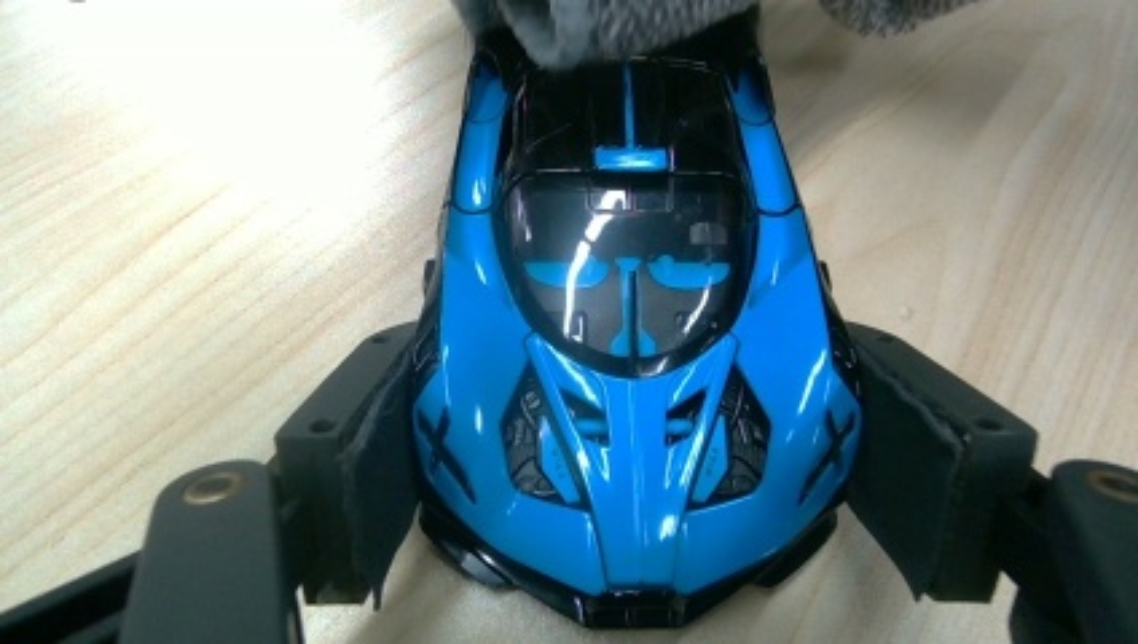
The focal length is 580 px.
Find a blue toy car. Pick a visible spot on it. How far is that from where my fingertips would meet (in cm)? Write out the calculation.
Where the fingertips would meet: pixel (619, 360), depth ≈ 11.4 cm
Blue toy car: pixel (637, 409), depth ≈ 7.7 cm
Ahead = object depth - fingertip depth = 7.7 - 11.4 = -3.7 cm
Right of the fingertips ≈ -0.1 cm
Down from the fingertips ≈ 0.4 cm
Straight-line distance = sqrt(ahead^2 + right^2 + down^2) = sqrt((-3.7)^2 + (-0.1)^2 + 0.4^2) = 3.7 cm
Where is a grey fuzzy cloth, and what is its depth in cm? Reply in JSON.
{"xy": [570, 33], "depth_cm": 8.9}
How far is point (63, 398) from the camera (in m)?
0.110
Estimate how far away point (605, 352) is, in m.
0.080
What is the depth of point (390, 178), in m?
0.138
